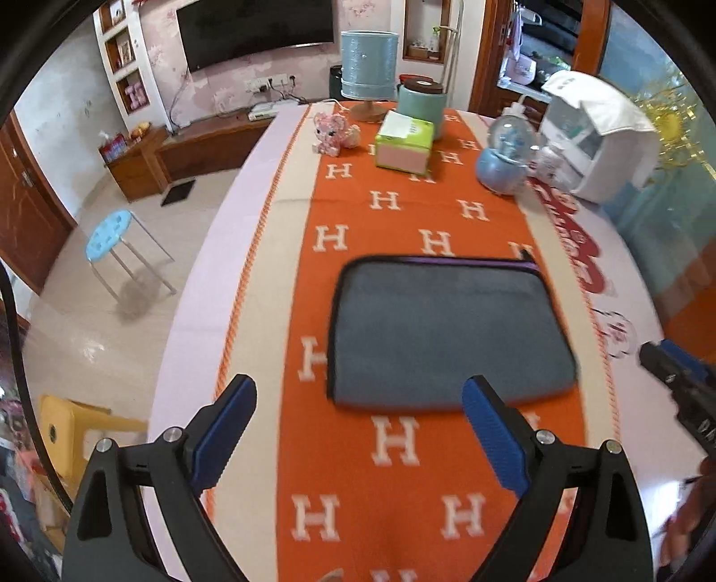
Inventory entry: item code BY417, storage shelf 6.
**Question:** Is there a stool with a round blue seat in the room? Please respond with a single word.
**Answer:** Yes

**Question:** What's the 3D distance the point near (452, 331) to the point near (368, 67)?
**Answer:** 59.5 centimeters

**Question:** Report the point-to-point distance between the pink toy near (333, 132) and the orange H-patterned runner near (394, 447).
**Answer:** 52.9 centimeters

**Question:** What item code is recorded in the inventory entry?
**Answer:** Item code BY417

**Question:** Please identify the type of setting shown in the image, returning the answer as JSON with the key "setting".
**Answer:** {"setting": "home interior"}

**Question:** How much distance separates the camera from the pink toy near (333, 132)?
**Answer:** 46.2 centimeters

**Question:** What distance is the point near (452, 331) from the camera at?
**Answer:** 29.4 centimeters

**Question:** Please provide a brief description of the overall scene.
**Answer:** A long table covered with a patterned cloth extends away from the camera, with a flat grey item with dark edging lying on it and several household objects at the far end. Beyond the table are a wall-mounted television, shelving and stools on a pale floor. Dark gripper jaws with blue pads are visible in the foreground.

